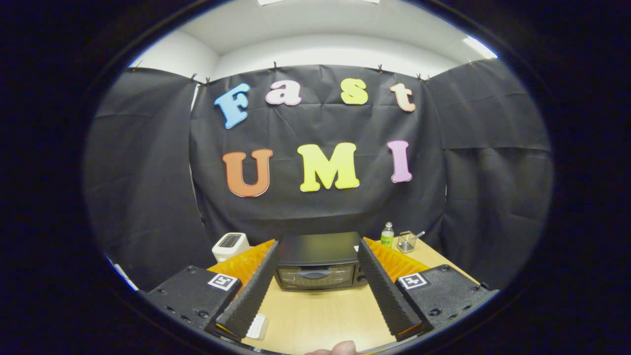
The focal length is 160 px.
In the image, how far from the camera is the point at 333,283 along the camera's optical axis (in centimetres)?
43.6

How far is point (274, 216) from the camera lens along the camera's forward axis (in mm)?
888

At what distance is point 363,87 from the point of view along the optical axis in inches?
36.48

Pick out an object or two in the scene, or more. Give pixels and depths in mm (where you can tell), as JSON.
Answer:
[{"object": "clear glass", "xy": [406, 241]}, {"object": "white toaster", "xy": [230, 245], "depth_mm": 537}, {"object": "light wooden table", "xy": [320, 315]}, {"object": "green label", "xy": [387, 235], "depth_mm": 655}, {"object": "black toaster oven", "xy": [318, 261], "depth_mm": 430}]

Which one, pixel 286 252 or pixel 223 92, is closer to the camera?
pixel 286 252

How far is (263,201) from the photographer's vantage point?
88.4cm

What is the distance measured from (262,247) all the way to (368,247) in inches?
3.75

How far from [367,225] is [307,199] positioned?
0.423m

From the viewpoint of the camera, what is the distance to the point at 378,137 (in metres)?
0.941

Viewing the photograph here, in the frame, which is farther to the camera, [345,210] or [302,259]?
[345,210]

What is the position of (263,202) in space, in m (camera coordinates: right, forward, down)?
(-0.332, 0.884, 0.157)

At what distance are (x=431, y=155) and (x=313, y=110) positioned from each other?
899mm

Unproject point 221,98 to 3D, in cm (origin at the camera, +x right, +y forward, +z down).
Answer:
(-72.5, 83.8, -67.8)

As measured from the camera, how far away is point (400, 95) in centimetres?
92.6

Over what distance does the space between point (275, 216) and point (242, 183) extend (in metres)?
0.297

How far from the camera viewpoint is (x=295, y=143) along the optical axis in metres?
0.914

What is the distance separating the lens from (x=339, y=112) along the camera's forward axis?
0.923 metres

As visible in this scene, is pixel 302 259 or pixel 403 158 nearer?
pixel 302 259
